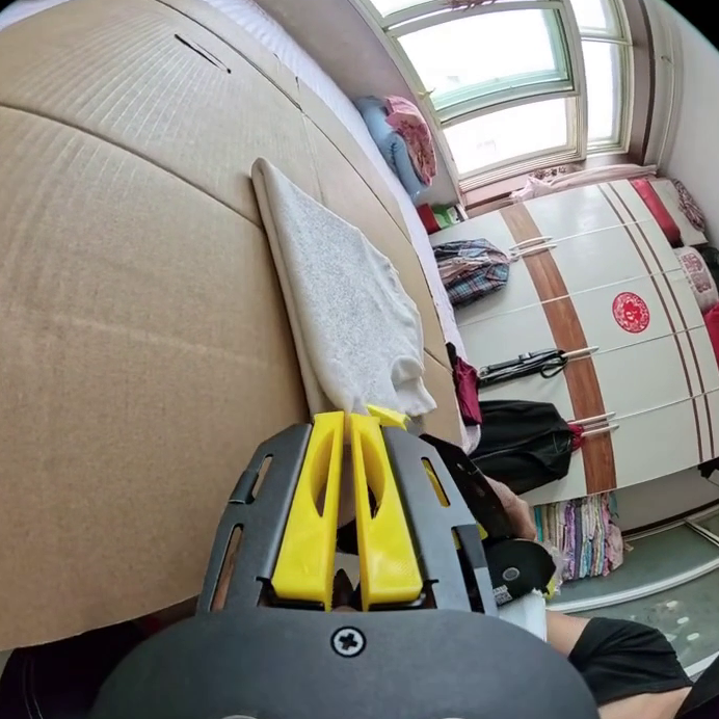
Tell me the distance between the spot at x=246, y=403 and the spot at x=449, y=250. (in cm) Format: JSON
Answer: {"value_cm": 362}
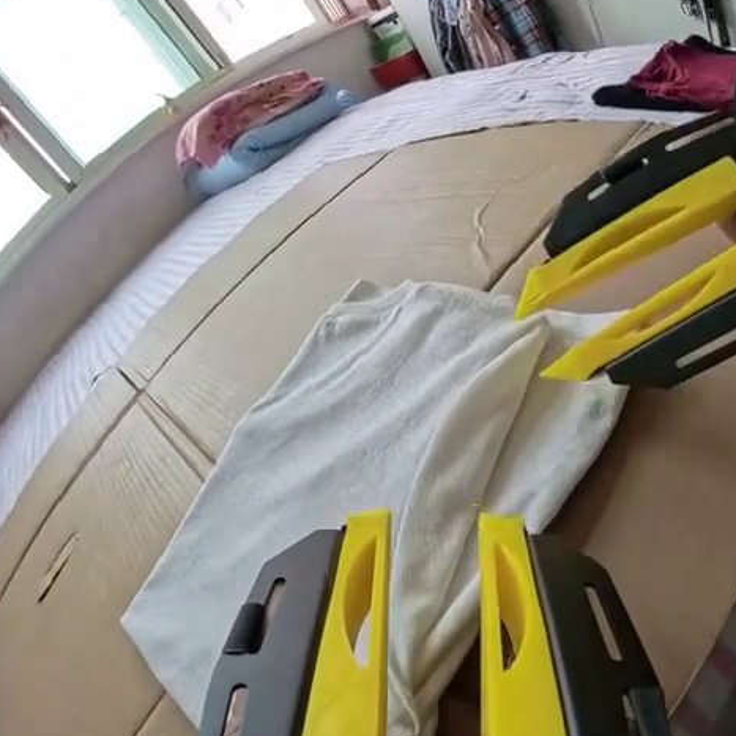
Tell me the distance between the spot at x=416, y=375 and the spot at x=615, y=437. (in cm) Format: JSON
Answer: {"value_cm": 21}
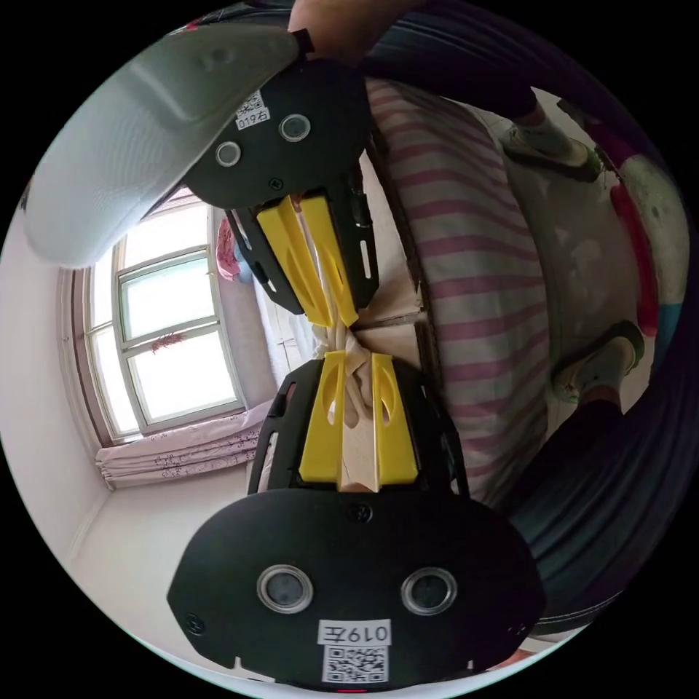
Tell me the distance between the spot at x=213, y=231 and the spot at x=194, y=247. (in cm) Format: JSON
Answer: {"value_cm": 55}
